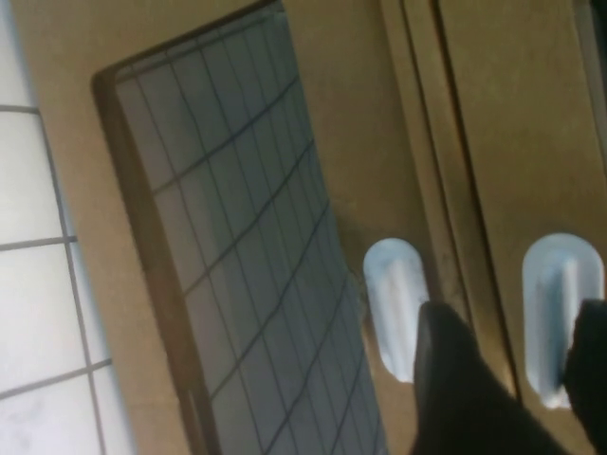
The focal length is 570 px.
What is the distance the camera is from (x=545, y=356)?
0.13m

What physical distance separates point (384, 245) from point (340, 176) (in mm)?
22

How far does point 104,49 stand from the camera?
0.19 m

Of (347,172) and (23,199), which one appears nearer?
(347,172)

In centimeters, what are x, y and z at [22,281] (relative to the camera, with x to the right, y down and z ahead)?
(-9.5, 1.7, 20.2)

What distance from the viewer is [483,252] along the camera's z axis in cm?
14.0

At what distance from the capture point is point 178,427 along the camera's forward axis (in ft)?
0.68

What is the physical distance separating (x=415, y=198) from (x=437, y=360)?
0.212 ft

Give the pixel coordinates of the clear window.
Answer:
(238, 246)

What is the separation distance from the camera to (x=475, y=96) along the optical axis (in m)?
0.13

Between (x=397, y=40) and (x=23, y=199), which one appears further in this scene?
(x=23, y=199)

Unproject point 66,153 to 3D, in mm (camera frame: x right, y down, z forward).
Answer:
(-81, -29, 205)

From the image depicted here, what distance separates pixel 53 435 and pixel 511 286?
0.529 feet

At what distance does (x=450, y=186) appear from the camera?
0.14m

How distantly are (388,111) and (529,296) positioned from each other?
0.06m

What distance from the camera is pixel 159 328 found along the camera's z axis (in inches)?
8.00

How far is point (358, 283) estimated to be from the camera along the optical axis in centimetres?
15.9

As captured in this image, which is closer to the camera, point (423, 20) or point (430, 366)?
point (430, 366)
